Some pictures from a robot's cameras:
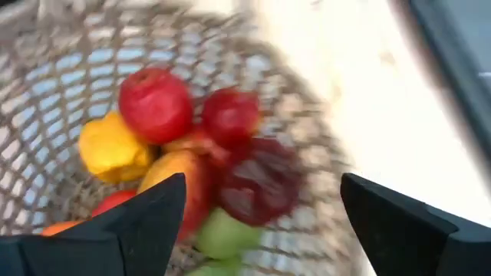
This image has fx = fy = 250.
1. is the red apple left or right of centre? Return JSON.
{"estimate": "left"}
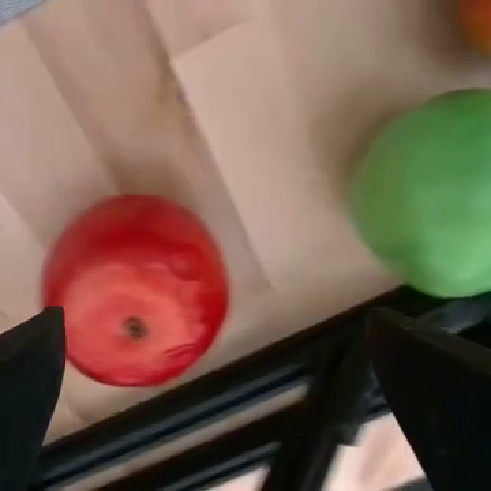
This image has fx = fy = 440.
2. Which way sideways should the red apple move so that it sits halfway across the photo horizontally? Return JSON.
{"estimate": "right"}
